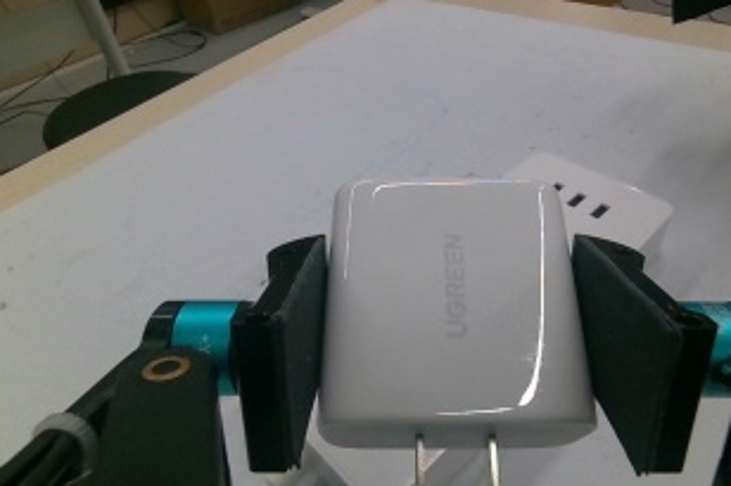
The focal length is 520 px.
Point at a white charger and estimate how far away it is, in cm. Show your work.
Position in the image: (456, 371)
Edge pixels: (326, 356), (582, 356)
Apparent size = 582 - 326 = 256 px
Real size ~ 3.9 cm
Distance from the camera = focal length * real size / apparent size = 520 * 3.9 / 256 = 7.9 cm
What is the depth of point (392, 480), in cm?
17.8
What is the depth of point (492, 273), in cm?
8.4
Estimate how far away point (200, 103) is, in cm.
45.7
